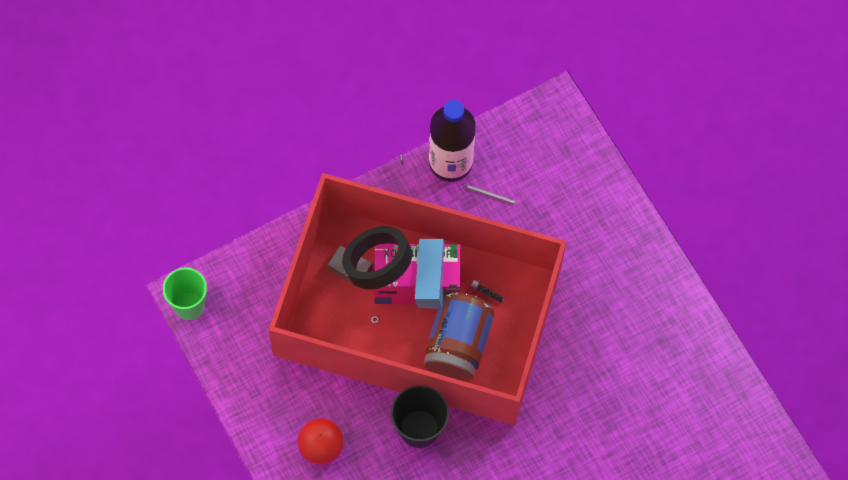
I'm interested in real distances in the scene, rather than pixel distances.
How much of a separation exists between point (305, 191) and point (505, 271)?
884 mm

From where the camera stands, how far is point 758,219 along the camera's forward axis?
412.4 cm

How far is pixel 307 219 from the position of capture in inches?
127.44

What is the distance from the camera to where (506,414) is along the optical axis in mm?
3212

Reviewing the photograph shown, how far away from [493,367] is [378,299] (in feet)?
0.662

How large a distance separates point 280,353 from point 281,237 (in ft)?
0.645

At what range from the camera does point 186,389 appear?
399.1cm

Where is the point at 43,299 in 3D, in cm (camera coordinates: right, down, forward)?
(-70.8, 11.1, 405.1)

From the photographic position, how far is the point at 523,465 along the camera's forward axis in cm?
322.8

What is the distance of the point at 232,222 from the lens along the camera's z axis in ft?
13.486

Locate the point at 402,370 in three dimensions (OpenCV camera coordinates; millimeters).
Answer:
(-31, 190, 3164)

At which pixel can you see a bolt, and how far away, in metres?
[484, 290], 3.309 metres

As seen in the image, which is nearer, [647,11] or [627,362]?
[627,362]

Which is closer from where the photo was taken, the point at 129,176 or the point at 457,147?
the point at 457,147

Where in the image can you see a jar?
[459,336]

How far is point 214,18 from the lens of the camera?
4.266 m

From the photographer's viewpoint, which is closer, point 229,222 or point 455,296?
point 455,296

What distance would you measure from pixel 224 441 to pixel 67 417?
0.955ft

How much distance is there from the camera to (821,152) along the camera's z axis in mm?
4176
